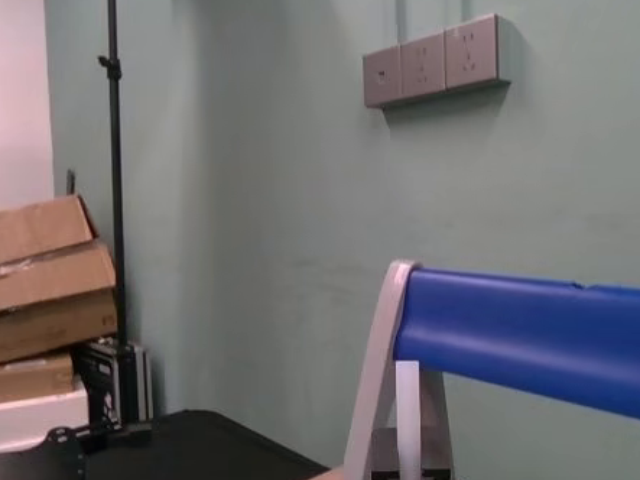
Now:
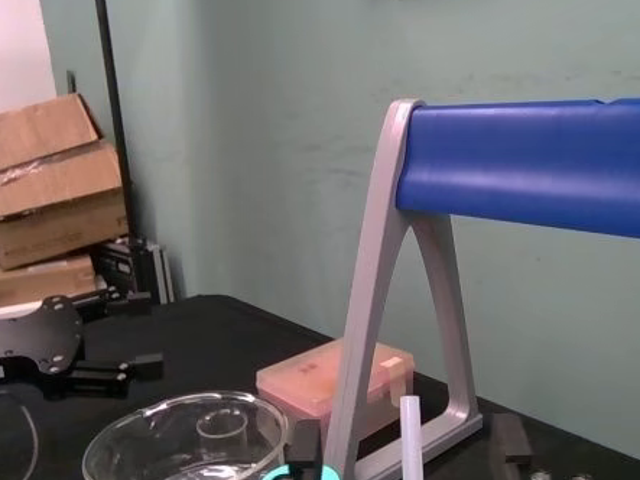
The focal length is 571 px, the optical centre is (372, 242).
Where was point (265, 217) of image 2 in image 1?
[253, 327]
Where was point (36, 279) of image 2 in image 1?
[13, 379]
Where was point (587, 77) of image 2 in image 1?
[565, 222]
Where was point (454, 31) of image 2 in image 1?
[444, 170]
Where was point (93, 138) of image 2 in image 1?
[87, 238]
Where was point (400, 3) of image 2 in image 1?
[395, 141]
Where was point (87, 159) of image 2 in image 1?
[79, 258]
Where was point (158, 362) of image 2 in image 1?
out of view
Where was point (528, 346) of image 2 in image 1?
[511, 475]
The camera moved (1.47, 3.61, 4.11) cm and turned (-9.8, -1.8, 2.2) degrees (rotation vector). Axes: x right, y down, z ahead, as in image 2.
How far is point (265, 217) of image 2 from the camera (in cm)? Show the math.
Same point in image 1: (253, 327)
Lens distortion: small
Corrected for the turn = (253, 327) rotated by (9.8, 1.8, -2.2) degrees = (274, 233)
Disparity in y = 233 - 217 = 16 px
Pixels from centre = 233 - 242 = -9 px
Depth = (focal length * move down - pixels from centre * move ahead) / disparity = (571 * 3.61 - (-9) * 4.11) / 16 = (2061.31 - (-36.99)) / 16 = 2098.3 / 16 = 131.1 cm
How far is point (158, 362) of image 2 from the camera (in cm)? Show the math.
Same point in image 1: out of view, so can't triangulate
Estimated depth: about 40.0 cm
